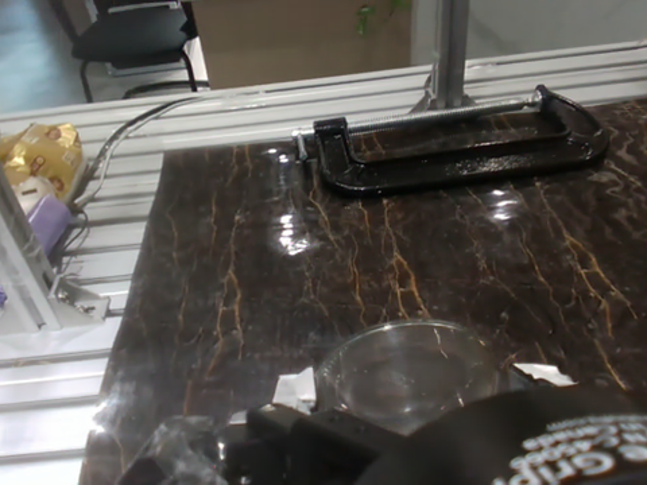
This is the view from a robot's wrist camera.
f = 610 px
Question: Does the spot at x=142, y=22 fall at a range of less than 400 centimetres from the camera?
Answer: yes

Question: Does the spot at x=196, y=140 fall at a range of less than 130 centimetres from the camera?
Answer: yes

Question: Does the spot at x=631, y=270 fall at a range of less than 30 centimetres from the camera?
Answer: no

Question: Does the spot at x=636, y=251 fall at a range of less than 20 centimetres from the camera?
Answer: no

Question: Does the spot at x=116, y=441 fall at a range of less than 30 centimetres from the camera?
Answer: no

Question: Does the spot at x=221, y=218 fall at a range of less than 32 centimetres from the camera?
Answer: no

